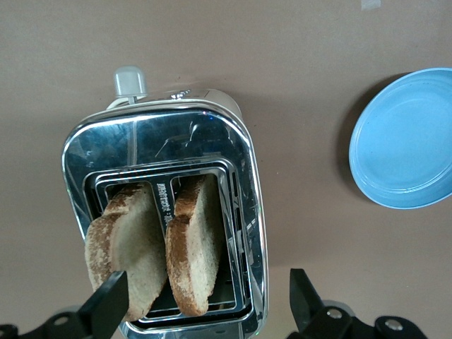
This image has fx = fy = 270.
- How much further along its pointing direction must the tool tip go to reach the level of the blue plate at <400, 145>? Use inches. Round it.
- 9 inches.
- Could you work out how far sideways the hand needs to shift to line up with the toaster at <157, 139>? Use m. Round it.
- 0.04 meters left.
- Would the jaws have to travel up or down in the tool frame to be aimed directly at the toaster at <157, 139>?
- Up.
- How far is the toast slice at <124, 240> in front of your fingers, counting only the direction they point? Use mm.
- 37 millimeters.
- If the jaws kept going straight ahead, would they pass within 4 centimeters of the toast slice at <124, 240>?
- No.
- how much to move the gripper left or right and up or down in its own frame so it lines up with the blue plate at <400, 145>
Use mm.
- 257 millimeters right, then 81 millimeters up.
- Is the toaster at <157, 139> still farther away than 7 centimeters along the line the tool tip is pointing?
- No.
